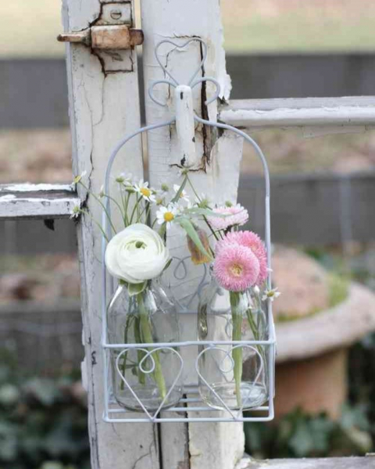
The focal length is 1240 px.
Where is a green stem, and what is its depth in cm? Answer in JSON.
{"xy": [237, 338], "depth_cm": 108.9}
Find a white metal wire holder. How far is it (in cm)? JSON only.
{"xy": [188, 391], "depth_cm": 114.9}
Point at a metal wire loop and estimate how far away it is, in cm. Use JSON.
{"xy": [181, 48], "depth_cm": 110.1}
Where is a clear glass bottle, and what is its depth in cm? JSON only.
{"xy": [231, 360], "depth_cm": 111.8}
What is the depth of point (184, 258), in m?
1.13
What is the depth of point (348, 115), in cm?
111.7
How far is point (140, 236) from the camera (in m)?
1.06
